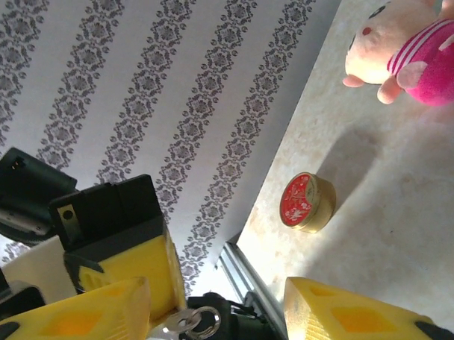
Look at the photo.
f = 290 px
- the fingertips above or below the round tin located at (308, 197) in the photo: Below.
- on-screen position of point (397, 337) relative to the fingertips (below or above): Below.
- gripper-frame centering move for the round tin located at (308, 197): Right: 0.150 m; down: 0.157 m.
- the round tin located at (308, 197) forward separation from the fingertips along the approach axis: 0.341 m.
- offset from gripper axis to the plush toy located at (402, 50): Right: 0.224 m; up: 0.062 m.
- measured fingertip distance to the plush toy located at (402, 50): 0.388 m.
